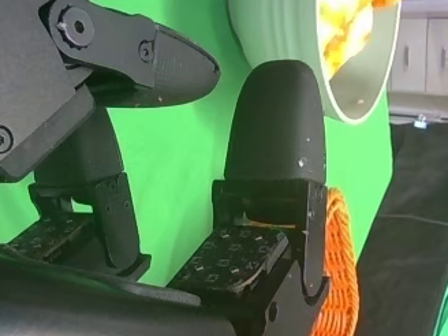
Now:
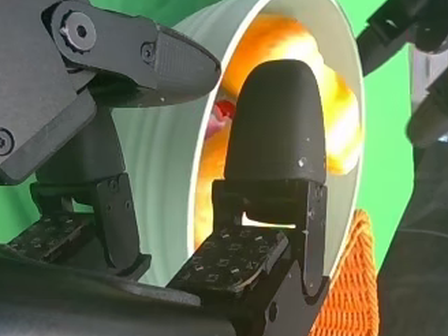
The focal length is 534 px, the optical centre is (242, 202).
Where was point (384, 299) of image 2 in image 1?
[366, 282]
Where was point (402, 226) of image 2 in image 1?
[381, 211]
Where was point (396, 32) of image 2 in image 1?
moved
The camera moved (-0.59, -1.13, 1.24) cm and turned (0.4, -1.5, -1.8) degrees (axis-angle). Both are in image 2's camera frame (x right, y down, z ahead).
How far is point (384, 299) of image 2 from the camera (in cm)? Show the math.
Match in image 1: (366, 282)
Lens distortion: small
Without the rotation = (366, 282) rotated by (-0.4, 1.5, 1.8) degrees = (378, 290)
Disparity in y = 290 − 299 = -9 px, too small to triangulate
Estimated depth ≈ 105.0 cm
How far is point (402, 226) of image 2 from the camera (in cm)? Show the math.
Match in image 1: (381, 211)
Lens distortion: small
Without the rotation = (381, 211) rotated by (-0.4, 1.5, 1.8) degrees = (396, 219)
Disparity in y = 219 − 226 = -7 px, too small to triangulate
Estimated depth ≈ 116.7 cm
